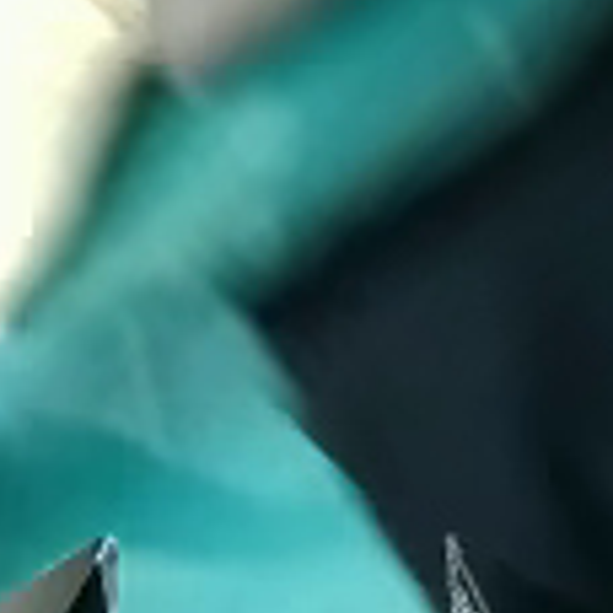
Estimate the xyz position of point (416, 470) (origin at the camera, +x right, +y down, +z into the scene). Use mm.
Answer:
(31, 46, 346)

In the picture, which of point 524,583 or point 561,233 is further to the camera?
point 561,233

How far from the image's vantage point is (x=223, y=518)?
39.3 centimetres

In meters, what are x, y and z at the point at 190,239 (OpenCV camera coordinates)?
(-0.039, -0.023, 0.418)

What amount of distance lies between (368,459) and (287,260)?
0.231ft

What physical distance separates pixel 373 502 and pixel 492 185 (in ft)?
0.31

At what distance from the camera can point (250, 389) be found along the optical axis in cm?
39.2

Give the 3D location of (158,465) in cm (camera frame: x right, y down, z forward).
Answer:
(-5.0, 5.4, 41.5)

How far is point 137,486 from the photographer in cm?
42.1

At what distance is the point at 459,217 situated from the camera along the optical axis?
1.137 ft

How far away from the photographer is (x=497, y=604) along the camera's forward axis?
139mm

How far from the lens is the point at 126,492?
0.42m

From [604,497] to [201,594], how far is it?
0.15 metres

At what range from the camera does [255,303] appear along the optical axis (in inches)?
15.53

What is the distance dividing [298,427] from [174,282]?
76mm

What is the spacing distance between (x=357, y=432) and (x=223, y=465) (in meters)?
0.06

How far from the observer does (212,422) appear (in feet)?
1.32

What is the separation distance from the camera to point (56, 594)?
0.466 feet

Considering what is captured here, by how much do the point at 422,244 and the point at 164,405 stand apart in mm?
115
